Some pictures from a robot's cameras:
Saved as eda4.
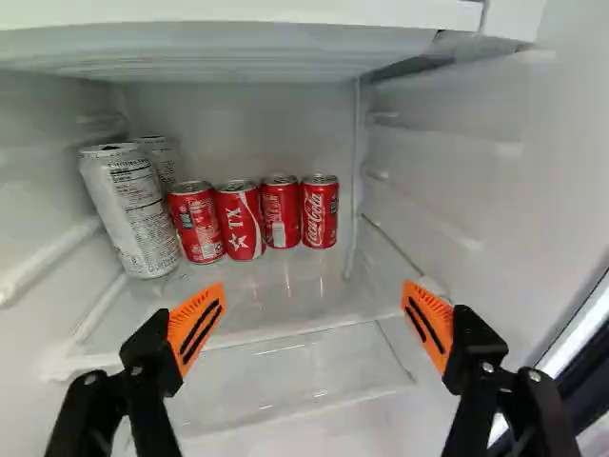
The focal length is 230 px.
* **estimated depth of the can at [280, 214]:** 32.3 cm
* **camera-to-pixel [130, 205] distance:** 24.5 cm
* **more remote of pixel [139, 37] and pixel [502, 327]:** Pixel [502, 327]
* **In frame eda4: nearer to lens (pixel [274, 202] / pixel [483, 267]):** Pixel [483, 267]
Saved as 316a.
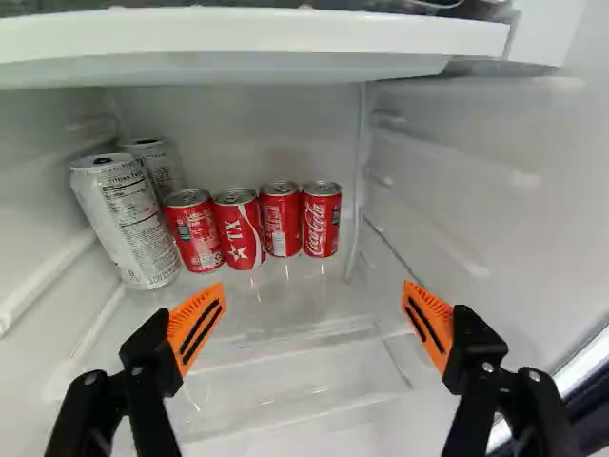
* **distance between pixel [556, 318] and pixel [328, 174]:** 34.1 cm
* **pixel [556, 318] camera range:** 15.7 cm
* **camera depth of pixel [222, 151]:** 35.4 cm
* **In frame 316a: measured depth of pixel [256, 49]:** 10.5 cm
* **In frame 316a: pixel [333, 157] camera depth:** 39.8 cm
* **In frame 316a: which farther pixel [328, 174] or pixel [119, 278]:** Pixel [328, 174]
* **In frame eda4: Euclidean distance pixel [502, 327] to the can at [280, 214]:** 27.5 cm
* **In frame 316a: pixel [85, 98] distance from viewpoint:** 25.9 cm
